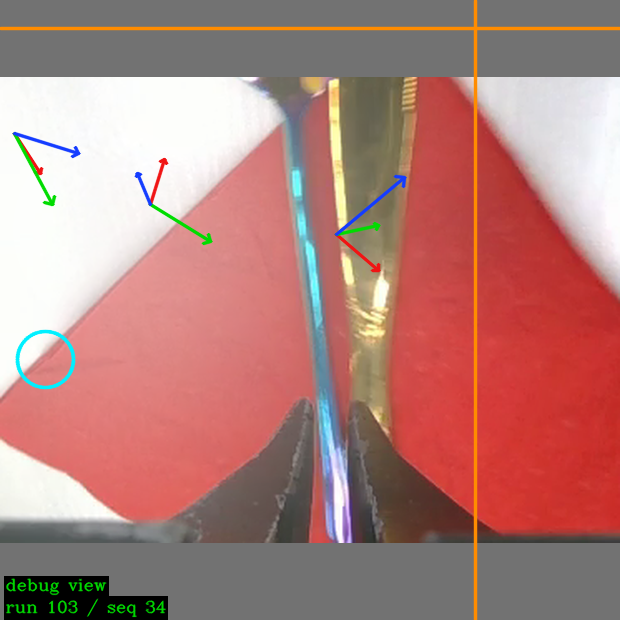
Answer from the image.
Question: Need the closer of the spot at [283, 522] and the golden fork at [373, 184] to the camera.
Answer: spot at [283, 522]

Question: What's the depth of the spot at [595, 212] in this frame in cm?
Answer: 16.1

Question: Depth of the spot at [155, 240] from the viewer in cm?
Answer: 19.4

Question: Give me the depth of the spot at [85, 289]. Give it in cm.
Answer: 20.9

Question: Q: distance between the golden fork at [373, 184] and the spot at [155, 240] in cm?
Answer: 6.8

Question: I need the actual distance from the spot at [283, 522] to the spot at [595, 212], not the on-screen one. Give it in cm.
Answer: 12.2

